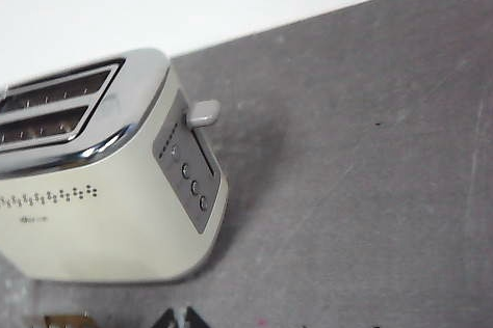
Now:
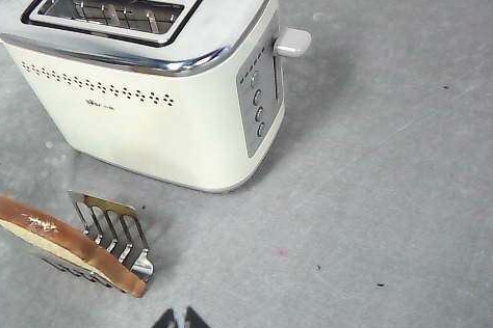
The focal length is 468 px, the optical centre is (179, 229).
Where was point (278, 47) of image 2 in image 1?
[190, 120]
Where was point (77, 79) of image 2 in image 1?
[4, 198]
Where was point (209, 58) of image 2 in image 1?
[117, 137]
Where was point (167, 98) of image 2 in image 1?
[90, 188]
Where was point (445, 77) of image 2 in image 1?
[374, 116]
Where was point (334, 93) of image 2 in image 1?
[273, 160]
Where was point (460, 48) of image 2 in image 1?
[378, 89]
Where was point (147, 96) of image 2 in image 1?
[71, 193]
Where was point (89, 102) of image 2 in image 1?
[23, 219]
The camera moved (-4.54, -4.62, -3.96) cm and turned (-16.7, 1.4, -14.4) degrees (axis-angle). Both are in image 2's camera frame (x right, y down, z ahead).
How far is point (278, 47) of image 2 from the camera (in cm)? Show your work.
Same point in image 1: (190, 120)
Lens distortion: small
Without the rotation = (190, 120) rotated by (16.7, -1.4, 14.4) degrees = (228, -32)
Disparity in y = -32 − 47 = -79 px
Pixels from centre = -32 − 229 = -261 px
Depth = (focal length × move down − pixels from centre × move ahead) / disparity = (468 × (-4.62) − (-261) × (-3.96)) / (-79) = (-2162.16 − 1033.56) / (-79) = -3195.72 / (-79) = 40.5 cm
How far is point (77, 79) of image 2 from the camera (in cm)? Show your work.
Same point in image 1: (4, 198)
Lens distortion: small
Without the rotation = (4, 198) rotated by (16.7, -1.4, 14.4) degrees = (9, 5)
Disparity in y = 5 − 79 = -74 px
Pixels from centre = 5 − 229 = -224 px
Depth = (focal length × move down − pixels from centre × move ahead) / disparity = (468 × (-4.62) − (-224) × (-3.96)) / (-74) = (-2162.16 − 887.04) / (-74) = -3049.2 / (-74) = 41.2 cm
